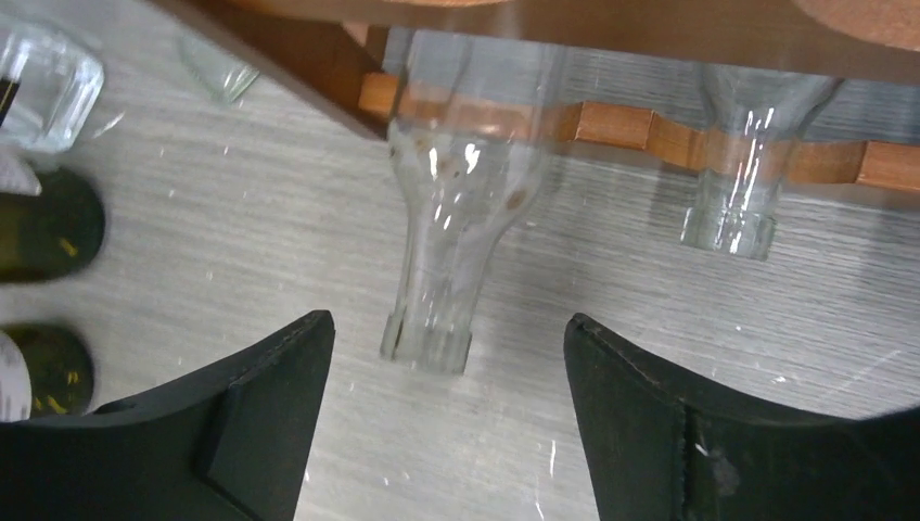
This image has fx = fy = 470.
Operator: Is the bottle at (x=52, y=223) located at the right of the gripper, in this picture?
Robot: nope
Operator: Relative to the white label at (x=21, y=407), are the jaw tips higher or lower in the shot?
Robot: higher
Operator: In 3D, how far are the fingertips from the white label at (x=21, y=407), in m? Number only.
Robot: 0.243
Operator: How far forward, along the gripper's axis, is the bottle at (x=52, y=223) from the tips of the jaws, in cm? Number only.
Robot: 9.6
